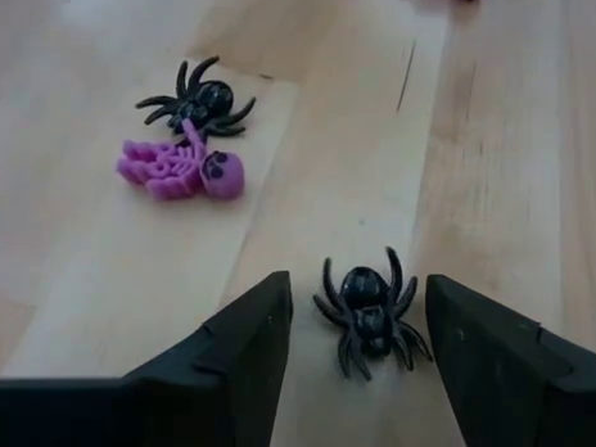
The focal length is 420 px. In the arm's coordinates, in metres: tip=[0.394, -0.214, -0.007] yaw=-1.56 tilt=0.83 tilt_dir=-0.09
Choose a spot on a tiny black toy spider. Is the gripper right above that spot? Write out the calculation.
Tiny black toy spider: pixel (366, 310)
Going straight down, the gripper lands at: (359, 292)
Offset right in the picture: about 0.001 m
Offset up in the picture: about -0.005 m
Picture right, in the arm's axes = (cos(yaw), sin(yaw)) = (cos(-1.56), sin(-1.56)) = (0.011, -1.000)
Picture up, in the arm's axes = (-sin(yaw), cos(yaw)) = (1.000, 0.011)
Move = offset right * picture right + offset up * picture up = 0.001 * (0.011, -1.000) + (-0.005) * (1.000, 0.011) = (-0.005, -0.001) m
Goal = tip + move = (0.394, -0.214) + (-0.005, -0.001) = (0.389, -0.215) m
Distance to move = sqrt((-0.005)^2 + (-0.001)^2) = 0.005 m
Lined up (within 0.02 m)? 0.005 < 0.02, so yes
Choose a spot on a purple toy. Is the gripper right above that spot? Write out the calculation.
Purple toy: pixel (179, 172)
Going straight down, the gripper lands at: (359, 292)
Offset right in the picture: about -0.050 m
Offset up in the picture: about 0.030 m
Picture right, in the arm's axes = (cos(yaw), sin(yaw)) = (cos(-1.56), sin(-1.56)) = (0.011, -1.000)
Picture up, in the arm's axes = (-sin(yaw), cos(yaw)) = (1.000, 0.011)
Move = offset right * picture right + offset up * picture up = -0.050 * (0.011, -1.000) + 0.030 * (1.000, 0.011) = (0.029, 0.050) m
Goal = tip + move = (0.394, -0.214) + (0.029, 0.050) = (0.423, -0.164) m
Distance to move = sqrt(0.029^2 + 0.050^2) = 0.058 m
Lined up (within 0.02 m)? 0.058 >= 0.02, so no
